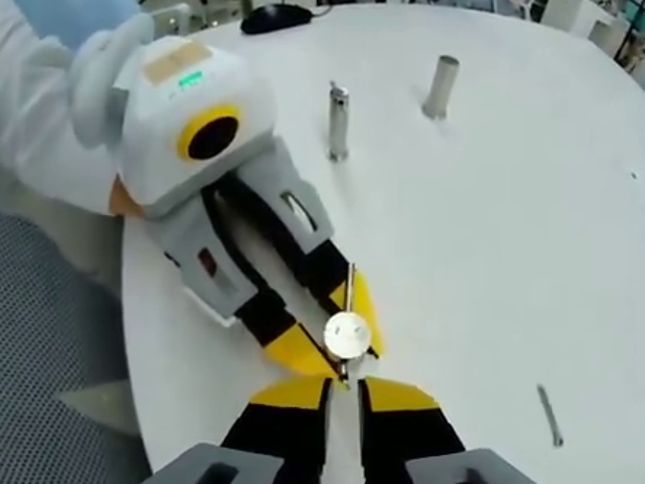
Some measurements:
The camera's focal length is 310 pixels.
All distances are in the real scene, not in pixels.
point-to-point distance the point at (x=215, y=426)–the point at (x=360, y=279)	5.0 in
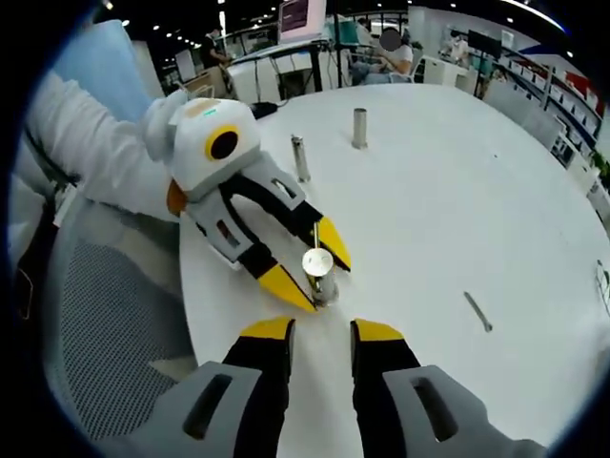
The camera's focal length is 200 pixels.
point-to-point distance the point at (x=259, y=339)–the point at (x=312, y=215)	4.2 in
